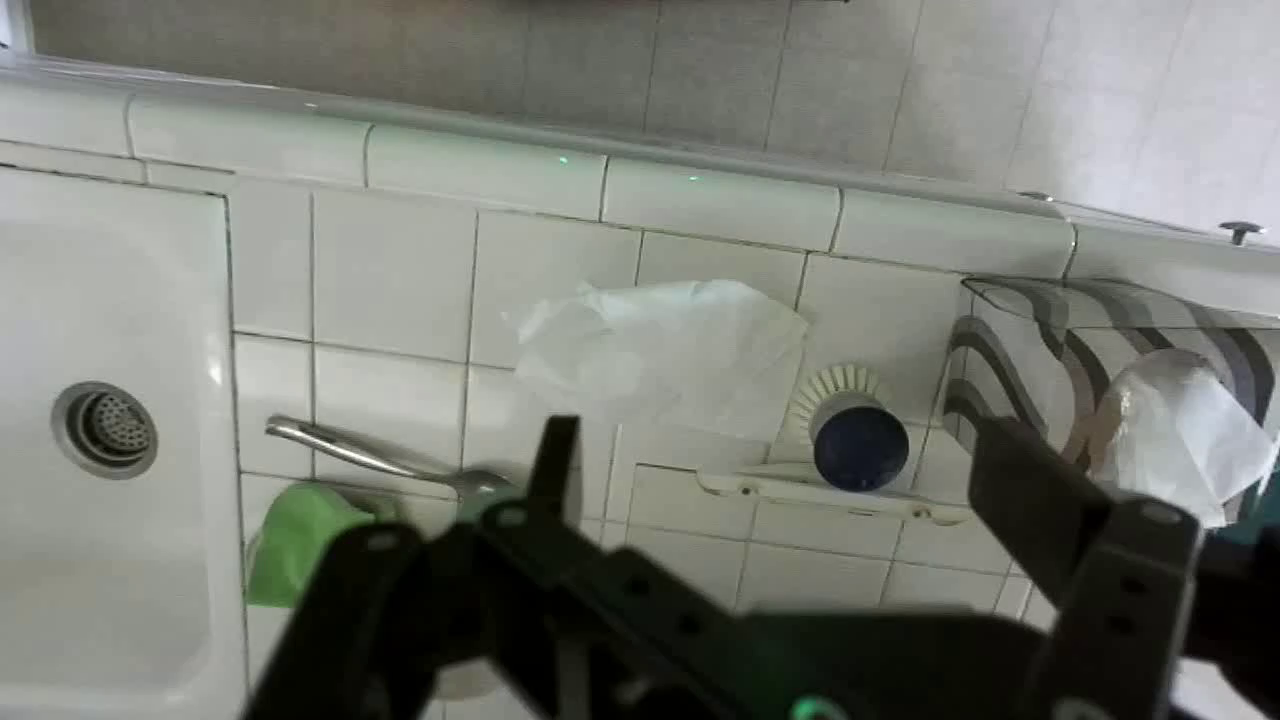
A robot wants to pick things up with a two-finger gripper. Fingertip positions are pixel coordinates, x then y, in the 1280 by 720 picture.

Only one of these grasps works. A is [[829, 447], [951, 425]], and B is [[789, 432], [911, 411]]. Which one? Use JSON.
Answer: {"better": "B", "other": "finger_hits_object"}

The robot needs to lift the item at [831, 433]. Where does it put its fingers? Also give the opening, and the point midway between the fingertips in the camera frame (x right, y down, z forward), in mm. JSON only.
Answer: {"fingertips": [[799, 463], [905, 404]], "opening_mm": 79, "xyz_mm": [139, 49, 489]}

